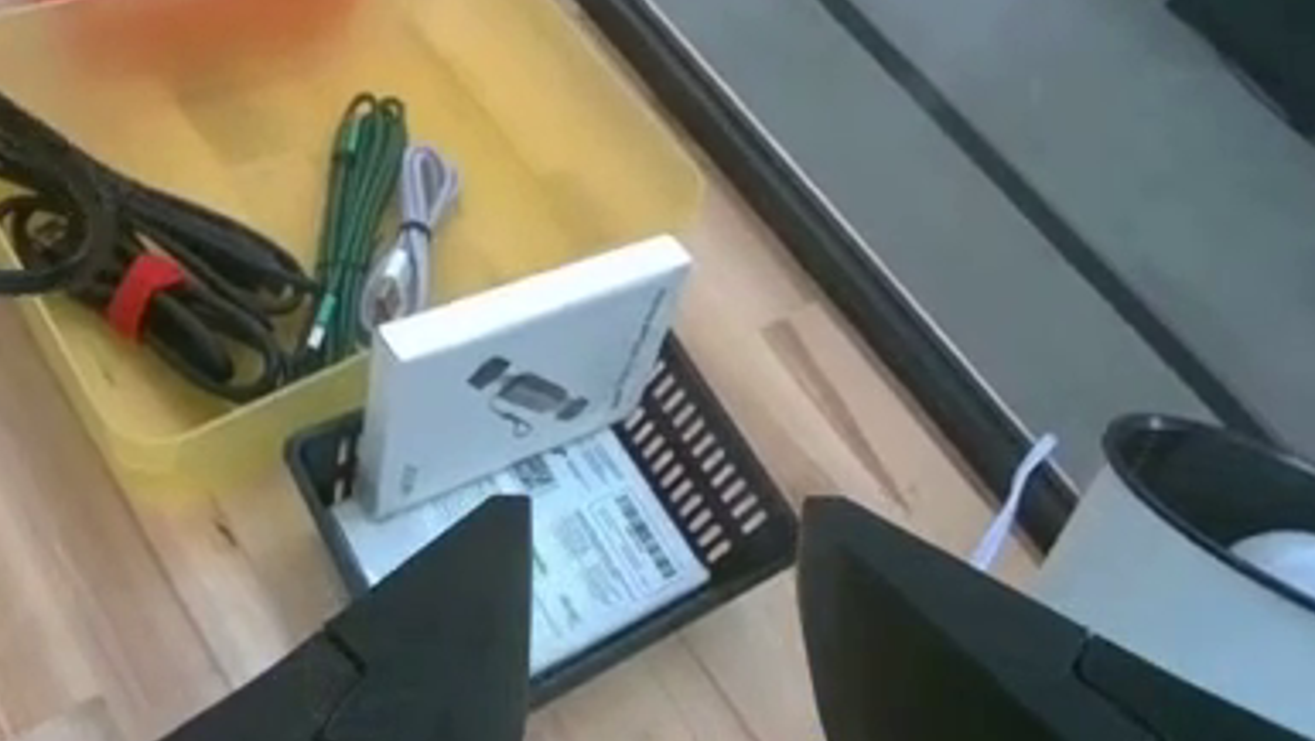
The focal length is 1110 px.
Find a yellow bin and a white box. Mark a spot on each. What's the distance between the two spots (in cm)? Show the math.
Yellow bin: at (192, 70), depth ≈ 48.4 cm
White box: at (510, 370), depth ≈ 36.6 cm
Offset across the image ≈ 19.4 cm
Depth offset = 48.4 - 36.6 = 11.8 cm
Total distance = √(offset across the image² + depth offset²) = √(19.4² + 11.8²) = 22.7 cm
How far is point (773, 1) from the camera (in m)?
2.176
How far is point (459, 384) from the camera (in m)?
0.355
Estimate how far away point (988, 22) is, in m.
2.361
